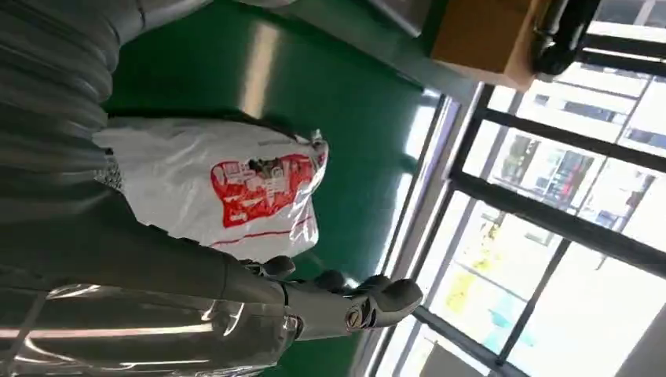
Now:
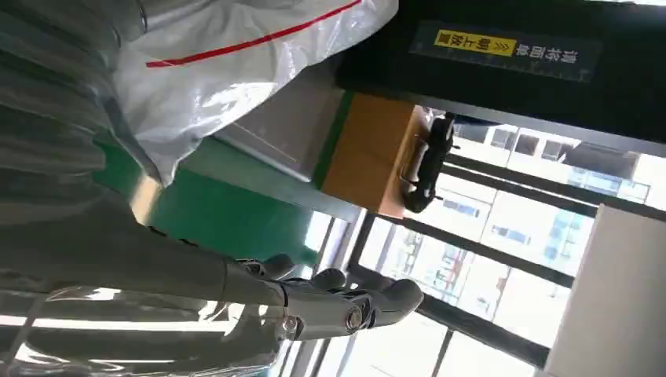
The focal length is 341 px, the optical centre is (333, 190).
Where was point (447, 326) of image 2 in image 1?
[562, 236]
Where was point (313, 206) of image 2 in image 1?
[421, 79]
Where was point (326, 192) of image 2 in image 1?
[437, 55]
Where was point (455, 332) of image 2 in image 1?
[572, 242]
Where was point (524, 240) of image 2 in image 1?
out of view
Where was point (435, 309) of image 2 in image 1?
[549, 218]
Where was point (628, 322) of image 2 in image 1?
out of view
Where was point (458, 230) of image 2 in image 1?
[586, 132]
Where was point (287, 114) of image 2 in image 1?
out of view
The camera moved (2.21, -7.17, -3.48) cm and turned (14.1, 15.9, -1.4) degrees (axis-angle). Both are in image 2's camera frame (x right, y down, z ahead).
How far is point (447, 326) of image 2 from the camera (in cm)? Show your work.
Same point in image 1: (562, 236)
Lens distortion: small
With the camera's turn undone = (562, 236) rotated by (-14.1, -15.9, 1.4) degrees = (451, 318)
Disparity in y = 318 - 326 = -8 px, too small to triangulate
Depth by eye: about 276.4 cm
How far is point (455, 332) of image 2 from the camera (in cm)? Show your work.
Same point in image 1: (572, 242)
Lens distortion: small
With the camera's turn undone = (572, 242) rotated by (-14.1, -15.9, 1.4) degrees = (459, 324)
Disparity in y = 324 - 332 = -8 px, too small to triangulate
Depth by eye: about 274.0 cm
